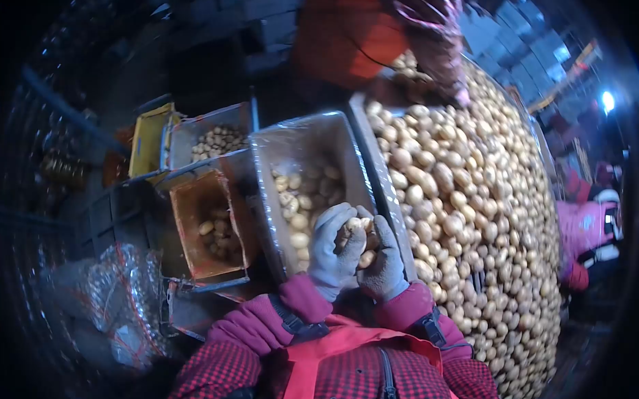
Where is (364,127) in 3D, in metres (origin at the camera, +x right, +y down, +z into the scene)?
(0.106, -0.169, 0.468)

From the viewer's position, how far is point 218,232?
84.0cm

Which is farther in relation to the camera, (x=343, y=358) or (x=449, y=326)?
(x=449, y=326)

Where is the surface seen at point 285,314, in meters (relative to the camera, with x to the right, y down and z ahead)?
(-0.053, 0.183, 0.298)

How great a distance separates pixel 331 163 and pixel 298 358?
0.58 metres

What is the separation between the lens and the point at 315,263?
0.32 metres

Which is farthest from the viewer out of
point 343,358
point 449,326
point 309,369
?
point 449,326

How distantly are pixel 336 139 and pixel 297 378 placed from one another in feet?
1.83

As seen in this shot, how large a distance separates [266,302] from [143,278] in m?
0.90

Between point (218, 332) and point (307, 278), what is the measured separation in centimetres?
17.8

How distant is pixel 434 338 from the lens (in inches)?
9.06

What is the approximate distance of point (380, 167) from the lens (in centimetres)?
44.9

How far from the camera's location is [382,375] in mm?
149

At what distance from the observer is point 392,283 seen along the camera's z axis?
0.989 feet

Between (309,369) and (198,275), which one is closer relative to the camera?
(309,369)

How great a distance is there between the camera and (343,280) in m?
0.31

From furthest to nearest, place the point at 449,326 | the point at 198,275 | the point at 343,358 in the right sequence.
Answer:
the point at 198,275 → the point at 449,326 → the point at 343,358

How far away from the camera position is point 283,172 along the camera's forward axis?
2.228 feet

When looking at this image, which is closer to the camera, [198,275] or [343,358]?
[343,358]

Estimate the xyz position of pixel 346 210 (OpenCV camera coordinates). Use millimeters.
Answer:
(43, 17, 333)

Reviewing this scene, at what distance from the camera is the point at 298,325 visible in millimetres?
297

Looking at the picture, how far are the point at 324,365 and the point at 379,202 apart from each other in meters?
0.35

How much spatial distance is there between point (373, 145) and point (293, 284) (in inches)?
13.27
